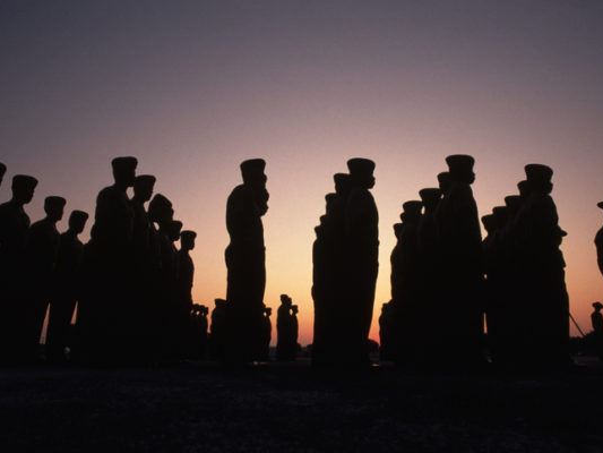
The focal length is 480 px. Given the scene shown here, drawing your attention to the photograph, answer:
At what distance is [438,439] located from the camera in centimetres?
249

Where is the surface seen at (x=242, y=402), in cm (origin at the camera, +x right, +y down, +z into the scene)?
(-42, 126, 347)

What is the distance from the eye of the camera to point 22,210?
904cm

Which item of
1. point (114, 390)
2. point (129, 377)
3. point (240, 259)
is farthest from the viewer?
point (240, 259)

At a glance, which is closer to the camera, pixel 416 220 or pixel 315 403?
pixel 315 403

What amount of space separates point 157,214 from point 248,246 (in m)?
3.71

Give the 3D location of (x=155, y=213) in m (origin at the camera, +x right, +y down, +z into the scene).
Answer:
(-3.11, -0.28, 10.30)

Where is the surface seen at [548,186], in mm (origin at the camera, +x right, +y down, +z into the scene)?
(4345, -707, 8519)

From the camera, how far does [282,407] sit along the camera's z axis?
130 inches

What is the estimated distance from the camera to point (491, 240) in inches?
427

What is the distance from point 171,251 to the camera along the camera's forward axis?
1053cm

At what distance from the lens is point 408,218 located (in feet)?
35.6

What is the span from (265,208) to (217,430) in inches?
219

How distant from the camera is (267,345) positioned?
19642 mm

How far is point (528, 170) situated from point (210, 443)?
790 centimetres

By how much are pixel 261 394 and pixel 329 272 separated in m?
4.08

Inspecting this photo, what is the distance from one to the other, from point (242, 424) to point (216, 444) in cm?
42

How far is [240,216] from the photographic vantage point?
7.54m

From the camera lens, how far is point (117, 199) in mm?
7605

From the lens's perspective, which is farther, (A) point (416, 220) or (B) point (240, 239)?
(A) point (416, 220)

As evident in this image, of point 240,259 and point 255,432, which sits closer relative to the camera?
point 255,432

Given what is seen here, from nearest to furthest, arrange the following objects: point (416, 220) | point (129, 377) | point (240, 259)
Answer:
point (129, 377), point (240, 259), point (416, 220)

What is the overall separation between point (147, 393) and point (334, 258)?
14.2ft
